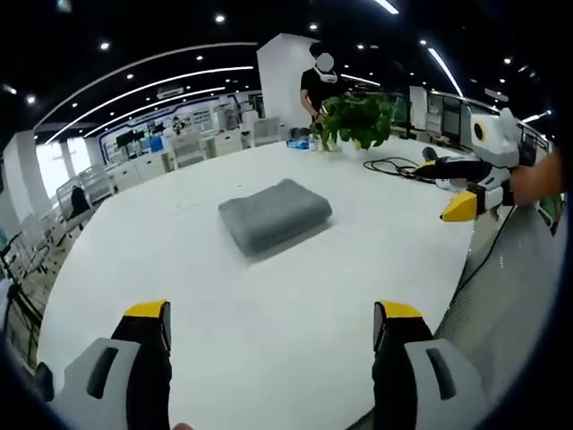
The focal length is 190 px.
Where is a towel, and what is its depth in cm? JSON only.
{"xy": [275, 215], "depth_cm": 33.7}
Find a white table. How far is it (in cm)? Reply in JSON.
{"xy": [269, 305], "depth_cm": 22.3}
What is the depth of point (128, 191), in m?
0.786
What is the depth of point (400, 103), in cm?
136.4
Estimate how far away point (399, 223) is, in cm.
34.0
